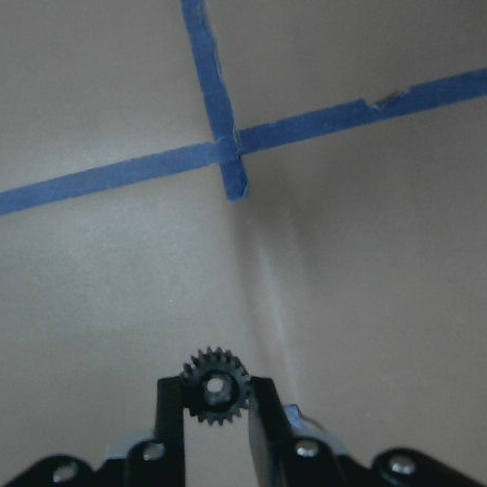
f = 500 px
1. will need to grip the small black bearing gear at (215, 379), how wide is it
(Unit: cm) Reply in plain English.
Approximately 2.0 centimetres.
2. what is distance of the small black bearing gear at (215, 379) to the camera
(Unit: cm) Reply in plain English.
It's roughly 15.6 centimetres from the lens.
